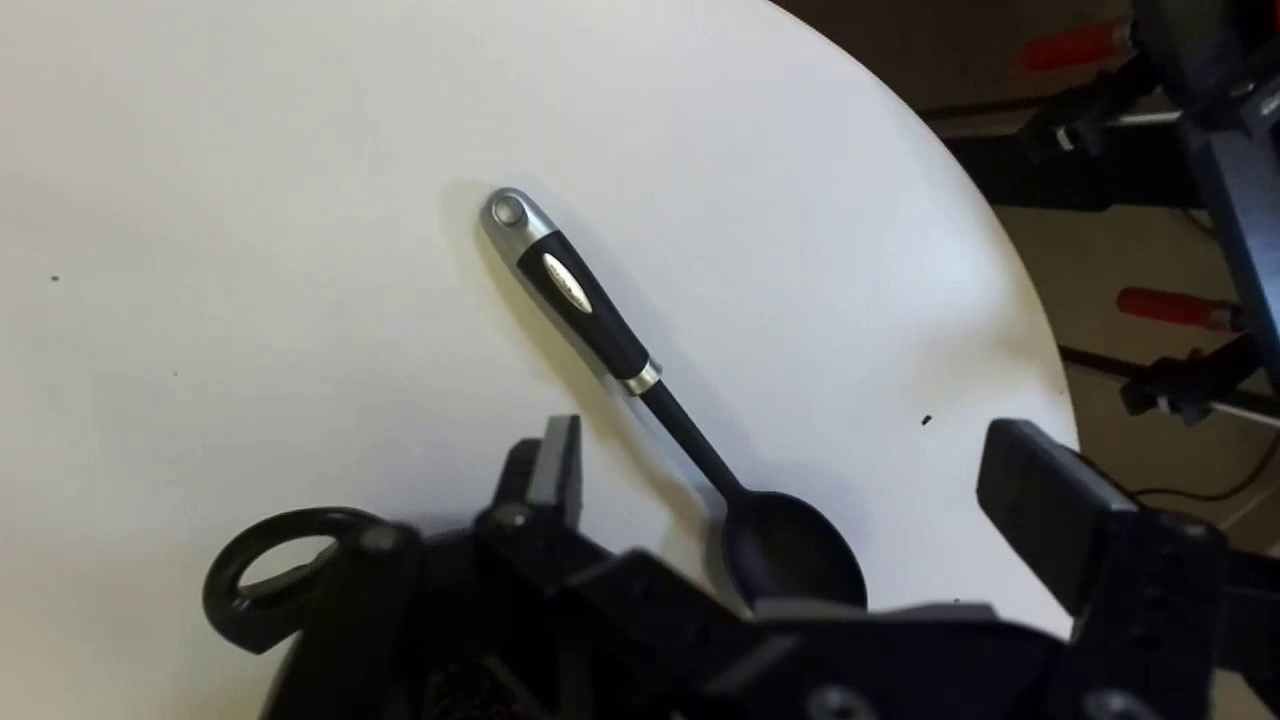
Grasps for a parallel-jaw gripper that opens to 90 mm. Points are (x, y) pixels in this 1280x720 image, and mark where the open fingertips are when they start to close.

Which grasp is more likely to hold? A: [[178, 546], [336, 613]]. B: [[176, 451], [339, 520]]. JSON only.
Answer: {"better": "A", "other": "slips"}

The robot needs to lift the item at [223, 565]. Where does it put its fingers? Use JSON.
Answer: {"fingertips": [[206, 528], [336, 583]]}

